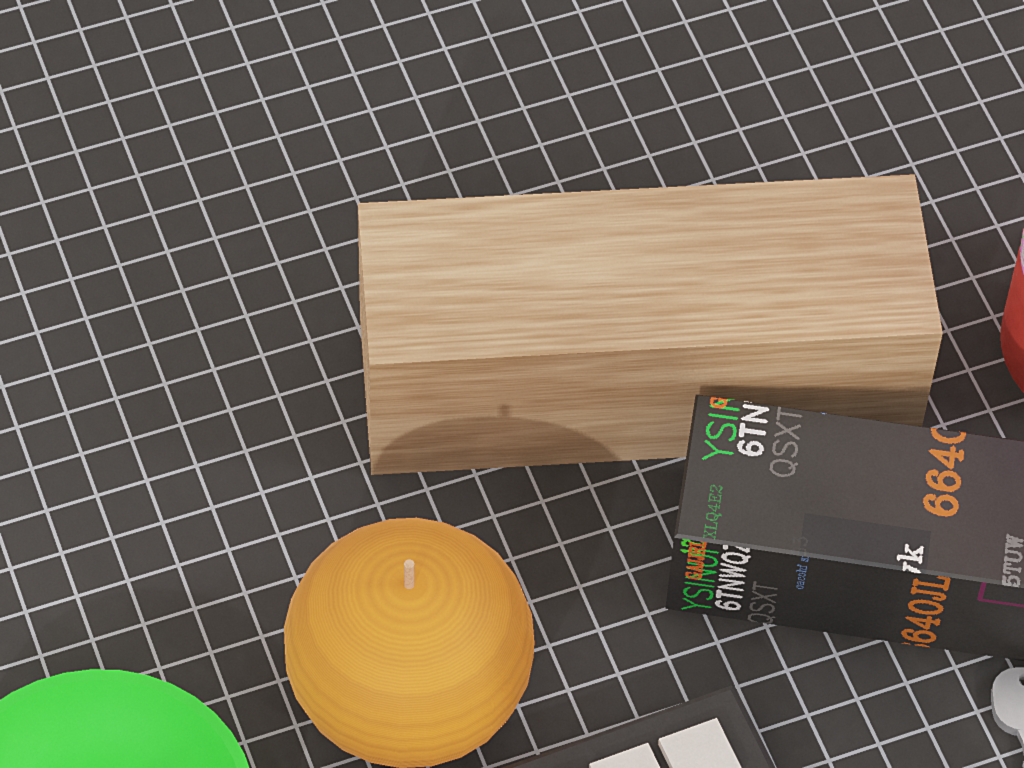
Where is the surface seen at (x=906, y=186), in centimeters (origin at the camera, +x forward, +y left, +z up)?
(97.6, -10.5, 5.3)

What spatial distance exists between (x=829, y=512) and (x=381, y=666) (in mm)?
126

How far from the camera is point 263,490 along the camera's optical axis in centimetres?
98.2

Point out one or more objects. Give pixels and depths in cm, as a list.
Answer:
- block [636, 316]: 95.1 cm

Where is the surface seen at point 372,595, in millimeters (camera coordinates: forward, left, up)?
(900, 34, -52)

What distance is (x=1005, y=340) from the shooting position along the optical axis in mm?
1007

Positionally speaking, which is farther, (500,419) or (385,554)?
(500,419)

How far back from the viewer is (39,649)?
95.4cm

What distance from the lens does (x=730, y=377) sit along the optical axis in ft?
3.148

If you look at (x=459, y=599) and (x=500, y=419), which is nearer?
(x=459, y=599)

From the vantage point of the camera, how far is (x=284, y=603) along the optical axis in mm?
963

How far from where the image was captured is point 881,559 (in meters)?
0.931

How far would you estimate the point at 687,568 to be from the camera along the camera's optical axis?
945 mm

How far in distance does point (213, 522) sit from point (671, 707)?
0.442ft

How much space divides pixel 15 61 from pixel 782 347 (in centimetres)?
25.4

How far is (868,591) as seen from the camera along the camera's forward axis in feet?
3.088
